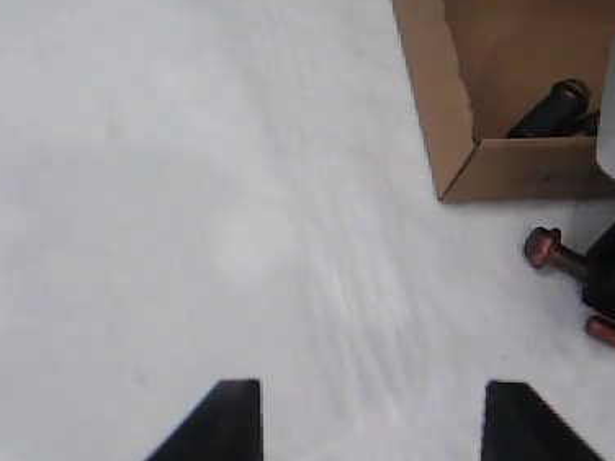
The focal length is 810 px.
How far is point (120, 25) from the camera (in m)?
0.369
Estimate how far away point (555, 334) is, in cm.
35.4
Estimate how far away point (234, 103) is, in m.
0.366
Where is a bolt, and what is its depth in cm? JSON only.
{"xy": [542, 249], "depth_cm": 35.1}
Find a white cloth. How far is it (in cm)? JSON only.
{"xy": [134, 174], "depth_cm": 34.0}
